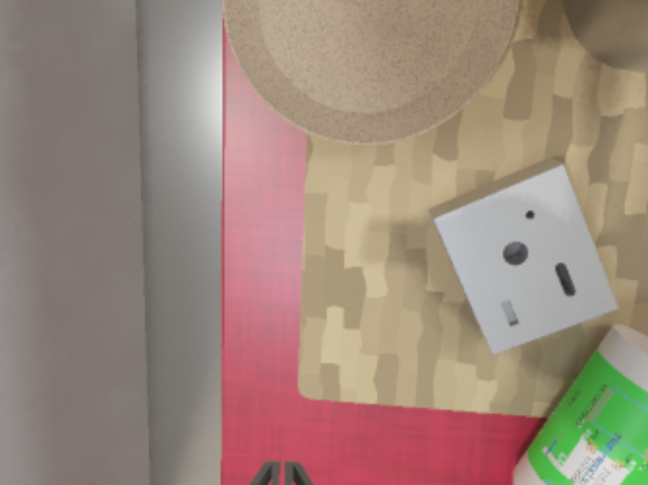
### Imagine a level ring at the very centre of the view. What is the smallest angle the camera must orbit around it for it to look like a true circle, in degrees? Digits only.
16

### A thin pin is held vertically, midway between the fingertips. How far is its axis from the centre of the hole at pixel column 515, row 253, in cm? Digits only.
10

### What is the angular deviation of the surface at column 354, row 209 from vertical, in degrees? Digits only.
90

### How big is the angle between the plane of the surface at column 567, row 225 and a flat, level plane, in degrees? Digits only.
0

